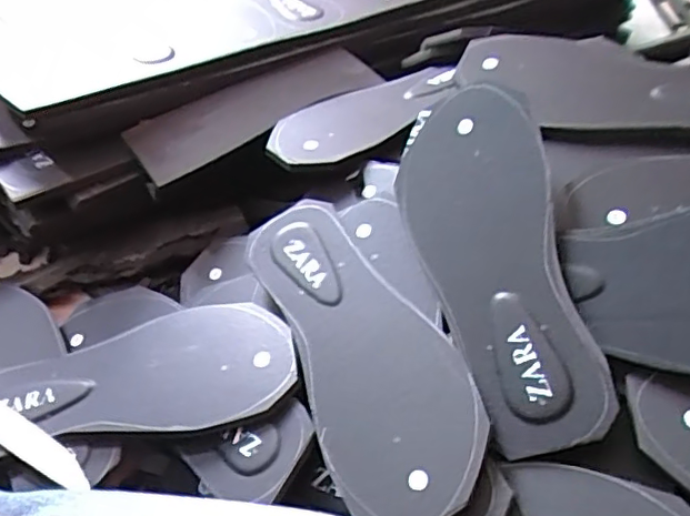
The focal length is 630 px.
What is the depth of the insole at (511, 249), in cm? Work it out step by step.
Endpoints: (450, 96), (554, 452)
True size ≈ 24.2 cm
Size in the image = √((554 - 450)² + (452 - 96)²) = 371 px
Depth = focal length × true size / size in the image = 630 × 24.2 / 371 = 41.1 cm
